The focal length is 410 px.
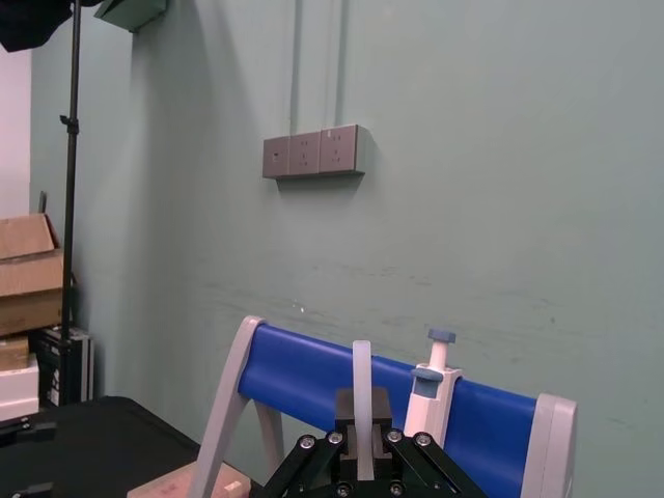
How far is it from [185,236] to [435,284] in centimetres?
80.4

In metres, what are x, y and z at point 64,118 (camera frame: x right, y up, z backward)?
(-0.675, 0.341, -1.007)

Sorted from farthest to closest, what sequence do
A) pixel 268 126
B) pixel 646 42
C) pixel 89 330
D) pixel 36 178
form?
pixel 36 178 > pixel 89 330 > pixel 268 126 > pixel 646 42

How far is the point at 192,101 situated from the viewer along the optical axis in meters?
1.186

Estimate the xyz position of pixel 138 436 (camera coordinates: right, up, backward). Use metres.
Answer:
(-0.335, -0.306, -0.686)

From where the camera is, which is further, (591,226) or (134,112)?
(134,112)

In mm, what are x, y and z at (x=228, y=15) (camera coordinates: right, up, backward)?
(-285, 639, -1075)

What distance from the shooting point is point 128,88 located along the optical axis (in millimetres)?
1459

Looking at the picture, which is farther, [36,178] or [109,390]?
[36,178]

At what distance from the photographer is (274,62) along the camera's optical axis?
961 mm

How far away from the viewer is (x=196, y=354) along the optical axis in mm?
1169

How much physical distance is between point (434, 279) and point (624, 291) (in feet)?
0.885

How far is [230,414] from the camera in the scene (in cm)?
38.9

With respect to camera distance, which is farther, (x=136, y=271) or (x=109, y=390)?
(x=109, y=390)

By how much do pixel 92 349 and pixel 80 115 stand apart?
1004 mm

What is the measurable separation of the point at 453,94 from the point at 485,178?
0.512 feet

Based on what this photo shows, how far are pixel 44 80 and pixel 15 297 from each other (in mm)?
1228

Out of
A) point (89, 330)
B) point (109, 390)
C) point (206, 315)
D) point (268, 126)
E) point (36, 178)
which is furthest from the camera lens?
point (36, 178)

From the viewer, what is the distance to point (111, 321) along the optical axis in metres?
1.542

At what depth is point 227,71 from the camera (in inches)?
42.45

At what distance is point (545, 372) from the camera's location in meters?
0.588

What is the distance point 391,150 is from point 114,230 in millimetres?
1220

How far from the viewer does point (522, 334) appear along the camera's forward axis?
0.609 m
